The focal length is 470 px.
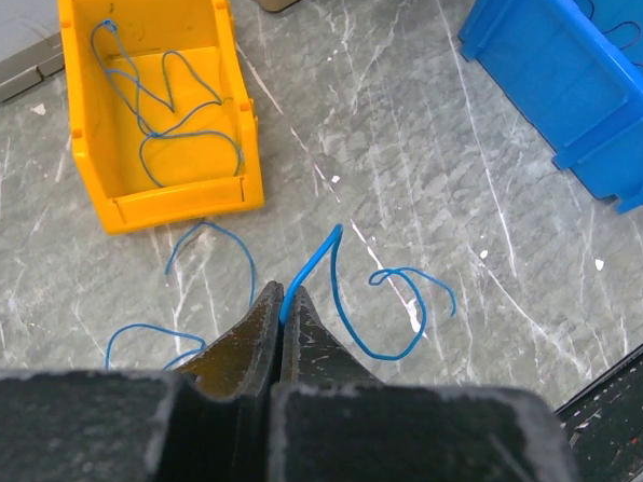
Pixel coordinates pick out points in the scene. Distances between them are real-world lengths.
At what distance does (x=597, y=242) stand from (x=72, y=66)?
1.474 feet

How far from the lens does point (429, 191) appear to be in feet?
1.353

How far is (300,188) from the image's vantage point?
1.304ft

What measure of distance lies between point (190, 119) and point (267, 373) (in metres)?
0.355

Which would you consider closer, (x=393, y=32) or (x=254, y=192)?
(x=254, y=192)

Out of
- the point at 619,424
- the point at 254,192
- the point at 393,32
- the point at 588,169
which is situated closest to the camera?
the point at 254,192

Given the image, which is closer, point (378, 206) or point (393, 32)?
point (378, 206)

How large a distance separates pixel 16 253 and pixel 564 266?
0.452 metres

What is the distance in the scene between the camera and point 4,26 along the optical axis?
350mm

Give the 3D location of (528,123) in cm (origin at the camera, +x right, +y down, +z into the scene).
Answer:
(19.6, -11.2, 44.6)

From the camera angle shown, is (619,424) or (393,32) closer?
(619,424)

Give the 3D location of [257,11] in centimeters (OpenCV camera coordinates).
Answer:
(-6.1, -21.9, 44.0)

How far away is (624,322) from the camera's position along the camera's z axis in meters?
0.403

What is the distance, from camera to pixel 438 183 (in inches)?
16.37

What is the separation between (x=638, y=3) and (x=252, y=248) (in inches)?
16.47

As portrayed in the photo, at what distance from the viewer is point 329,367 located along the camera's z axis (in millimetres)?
82

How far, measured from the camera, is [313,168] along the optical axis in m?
0.404

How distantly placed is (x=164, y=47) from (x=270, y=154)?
0.134 m

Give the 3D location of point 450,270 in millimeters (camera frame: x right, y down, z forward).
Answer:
(108, 25, 395)

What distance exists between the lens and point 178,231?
37.4 centimetres

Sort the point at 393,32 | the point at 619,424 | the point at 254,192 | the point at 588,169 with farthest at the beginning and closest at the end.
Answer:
the point at 393,32
the point at 588,169
the point at 619,424
the point at 254,192

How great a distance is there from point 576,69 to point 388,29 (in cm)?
17.6

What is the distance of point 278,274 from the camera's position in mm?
375
